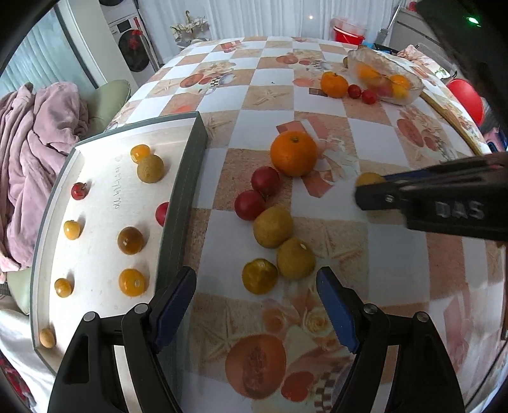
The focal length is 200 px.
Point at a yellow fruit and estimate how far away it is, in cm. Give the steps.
Location: (260, 274)
Edges: (248, 290), (270, 262)
Apparent span = √((270 - 248)² + (290 - 262)²) = 36 px
Actual span ≈ 2.2 cm
Depth = focal length · actual span / apparent span = 200 · 2.2 / 36 = 12.2 cm
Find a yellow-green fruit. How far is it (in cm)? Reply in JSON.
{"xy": [295, 255], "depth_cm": 11.4}
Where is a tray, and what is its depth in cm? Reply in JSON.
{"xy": [119, 201], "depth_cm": 16.3}
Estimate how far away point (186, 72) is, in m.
0.285
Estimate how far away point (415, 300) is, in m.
0.107
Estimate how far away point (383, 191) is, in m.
0.104
